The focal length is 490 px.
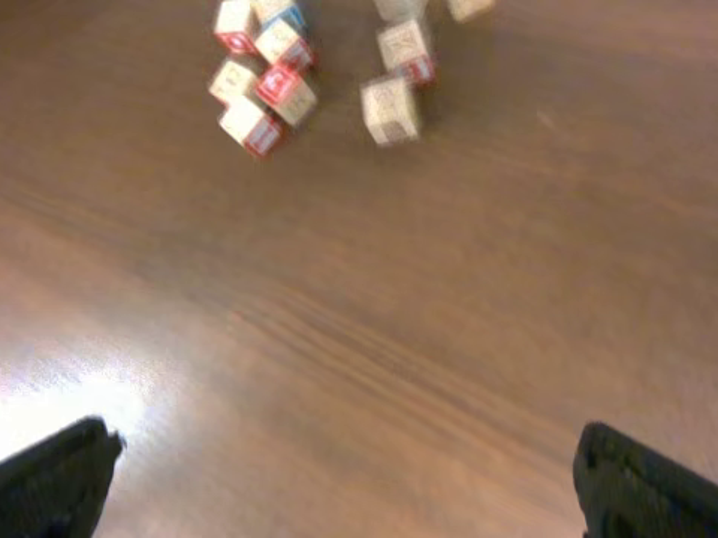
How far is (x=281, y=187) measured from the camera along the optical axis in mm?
383

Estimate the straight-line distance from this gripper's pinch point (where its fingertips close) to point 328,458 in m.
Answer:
0.250

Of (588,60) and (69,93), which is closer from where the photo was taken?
(588,60)

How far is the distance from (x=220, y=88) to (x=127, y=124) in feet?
0.427

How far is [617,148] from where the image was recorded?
12.18 inches

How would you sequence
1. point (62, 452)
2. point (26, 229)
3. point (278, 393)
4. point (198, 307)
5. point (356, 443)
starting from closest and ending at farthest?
point (62, 452) < point (356, 443) < point (278, 393) < point (198, 307) < point (26, 229)

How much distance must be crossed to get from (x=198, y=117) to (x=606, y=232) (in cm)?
34.0

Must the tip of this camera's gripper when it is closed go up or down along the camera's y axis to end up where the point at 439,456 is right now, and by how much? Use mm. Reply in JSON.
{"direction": "down", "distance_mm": 83}

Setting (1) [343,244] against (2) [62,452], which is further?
(1) [343,244]

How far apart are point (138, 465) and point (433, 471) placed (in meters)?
0.232

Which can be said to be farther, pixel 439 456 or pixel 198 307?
pixel 198 307

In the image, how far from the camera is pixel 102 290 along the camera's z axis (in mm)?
422

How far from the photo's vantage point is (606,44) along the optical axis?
32.5 cm

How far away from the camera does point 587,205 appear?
30.8 cm

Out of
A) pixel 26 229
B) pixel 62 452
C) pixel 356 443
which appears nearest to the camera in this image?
pixel 62 452

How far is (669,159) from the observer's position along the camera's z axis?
0.980ft

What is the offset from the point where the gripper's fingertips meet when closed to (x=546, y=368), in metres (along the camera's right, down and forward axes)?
(0.116, 0.025, 0.201)

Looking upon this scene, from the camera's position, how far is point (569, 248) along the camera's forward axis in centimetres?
30.6

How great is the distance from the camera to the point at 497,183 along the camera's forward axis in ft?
1.079

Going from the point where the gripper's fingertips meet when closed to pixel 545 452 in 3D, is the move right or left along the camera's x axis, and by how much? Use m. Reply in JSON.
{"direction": "right", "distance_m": 0.112}

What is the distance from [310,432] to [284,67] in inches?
10.63

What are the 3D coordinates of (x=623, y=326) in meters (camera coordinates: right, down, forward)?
(0.154, 0.034, 0.287)

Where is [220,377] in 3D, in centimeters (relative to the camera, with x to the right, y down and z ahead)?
(-10.5, 8.2, 36.6)

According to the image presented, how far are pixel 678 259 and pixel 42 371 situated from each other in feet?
1.643

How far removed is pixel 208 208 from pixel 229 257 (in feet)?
0.165

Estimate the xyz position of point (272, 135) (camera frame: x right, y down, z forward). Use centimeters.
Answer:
(-6.9, -10.7, 38.4)

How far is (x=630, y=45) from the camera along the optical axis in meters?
0.320
